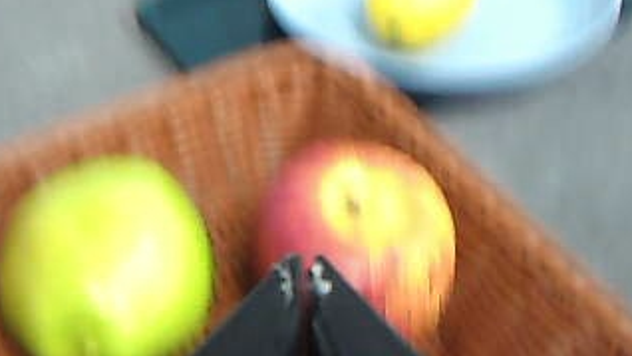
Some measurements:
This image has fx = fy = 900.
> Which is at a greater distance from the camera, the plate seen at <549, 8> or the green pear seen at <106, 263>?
plate
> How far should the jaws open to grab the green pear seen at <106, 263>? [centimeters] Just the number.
7.5
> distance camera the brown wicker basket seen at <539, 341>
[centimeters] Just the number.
31.7
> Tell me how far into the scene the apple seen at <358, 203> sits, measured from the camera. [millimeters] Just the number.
314
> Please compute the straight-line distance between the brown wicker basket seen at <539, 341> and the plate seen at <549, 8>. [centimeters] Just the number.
25.8
